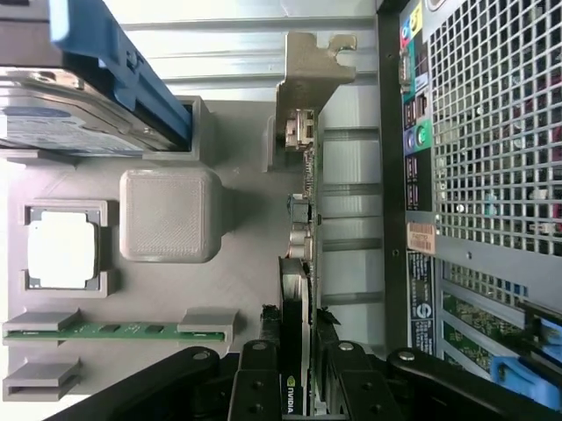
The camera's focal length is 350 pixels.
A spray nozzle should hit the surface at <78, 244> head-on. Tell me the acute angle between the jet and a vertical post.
3 deg
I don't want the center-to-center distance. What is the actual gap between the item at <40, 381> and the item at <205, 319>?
80 mm
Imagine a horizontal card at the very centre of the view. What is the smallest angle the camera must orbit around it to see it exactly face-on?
2 deg
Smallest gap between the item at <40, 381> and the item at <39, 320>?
29 mm
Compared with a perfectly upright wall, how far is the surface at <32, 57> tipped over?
88 deg
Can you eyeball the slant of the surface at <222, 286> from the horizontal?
1 deg
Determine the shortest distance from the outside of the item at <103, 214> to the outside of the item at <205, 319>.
50 mm
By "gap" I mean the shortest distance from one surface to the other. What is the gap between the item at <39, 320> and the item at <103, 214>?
10 mm
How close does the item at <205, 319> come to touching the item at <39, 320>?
72 mm
